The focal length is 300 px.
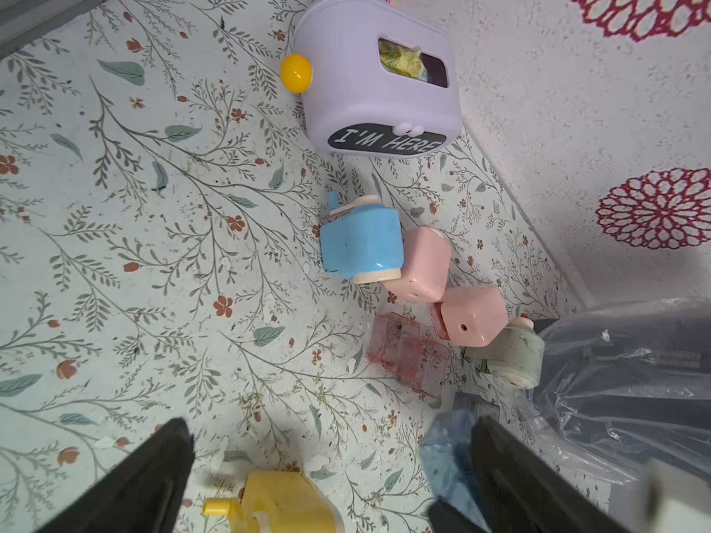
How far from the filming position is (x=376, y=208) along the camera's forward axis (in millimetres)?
270

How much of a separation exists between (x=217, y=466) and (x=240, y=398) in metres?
0.053

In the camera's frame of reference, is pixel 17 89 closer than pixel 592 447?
Yes

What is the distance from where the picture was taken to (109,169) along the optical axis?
230mm

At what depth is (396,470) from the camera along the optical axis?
350 millimetres

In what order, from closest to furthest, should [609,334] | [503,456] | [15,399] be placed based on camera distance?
[503,456] → [15,399] → [609,334]

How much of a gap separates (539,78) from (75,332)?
2.042ft

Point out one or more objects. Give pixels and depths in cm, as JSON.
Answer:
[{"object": "blue sharpener", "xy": [360, 242], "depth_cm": 27.3}]

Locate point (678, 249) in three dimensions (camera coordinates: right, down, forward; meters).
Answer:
(0.554, -0.028, 0.546)

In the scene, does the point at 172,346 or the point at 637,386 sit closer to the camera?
the point at 172,346

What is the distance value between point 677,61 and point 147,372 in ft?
2.140

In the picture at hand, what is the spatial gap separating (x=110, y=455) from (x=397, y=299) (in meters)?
0.299

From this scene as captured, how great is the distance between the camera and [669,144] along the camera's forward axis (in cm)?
44.4

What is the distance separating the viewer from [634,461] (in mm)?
381

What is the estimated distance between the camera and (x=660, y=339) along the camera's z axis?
1.224 feet

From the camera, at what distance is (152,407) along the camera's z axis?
0.757 ft

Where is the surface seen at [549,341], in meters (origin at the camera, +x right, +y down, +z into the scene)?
(0.281, 0.102, 0.450)

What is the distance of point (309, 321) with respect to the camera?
0.310 m
